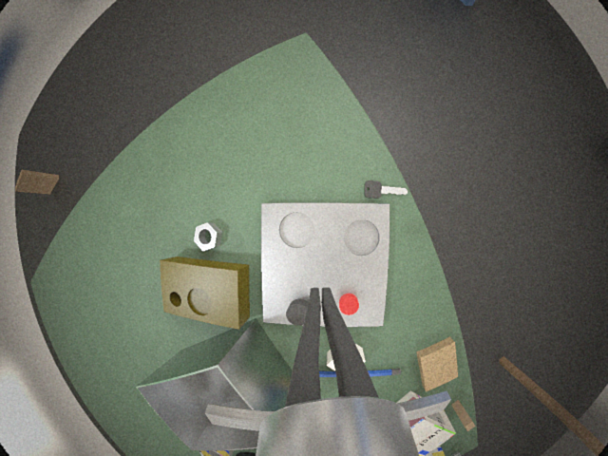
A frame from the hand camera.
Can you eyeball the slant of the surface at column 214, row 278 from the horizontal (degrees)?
0 deg
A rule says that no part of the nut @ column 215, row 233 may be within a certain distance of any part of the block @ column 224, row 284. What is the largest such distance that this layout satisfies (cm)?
1.5 centimetres
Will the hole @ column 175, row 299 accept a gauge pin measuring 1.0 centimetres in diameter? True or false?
true
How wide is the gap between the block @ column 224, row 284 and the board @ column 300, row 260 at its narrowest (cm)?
2.0 centimetres
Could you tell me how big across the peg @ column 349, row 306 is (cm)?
2.3 centimetres
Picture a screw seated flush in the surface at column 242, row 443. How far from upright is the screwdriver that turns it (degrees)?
89 deg
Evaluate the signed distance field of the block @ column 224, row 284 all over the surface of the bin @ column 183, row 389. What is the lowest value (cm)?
0.4 centimetres
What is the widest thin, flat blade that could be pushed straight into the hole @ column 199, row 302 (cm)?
3.7 centimetres
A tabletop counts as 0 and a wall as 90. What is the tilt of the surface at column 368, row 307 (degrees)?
0 deg
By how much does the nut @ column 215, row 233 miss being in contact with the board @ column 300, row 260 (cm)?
5.8 centimetres
